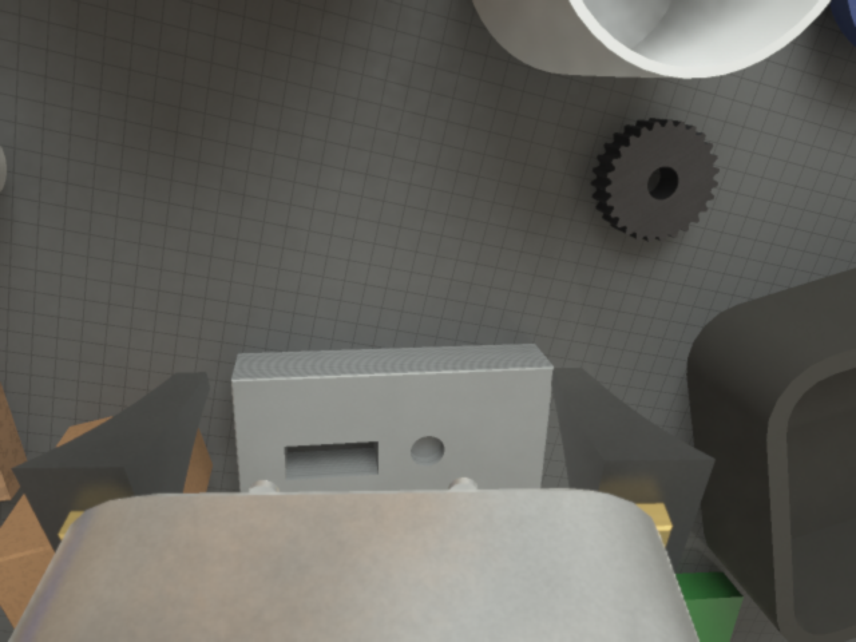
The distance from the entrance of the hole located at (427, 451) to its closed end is 0.6 centimetres.
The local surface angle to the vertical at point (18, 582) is 90°.
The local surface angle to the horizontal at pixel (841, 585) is 90°.
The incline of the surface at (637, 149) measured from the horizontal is 1°.
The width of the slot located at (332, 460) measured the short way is 1.5 centimetres.
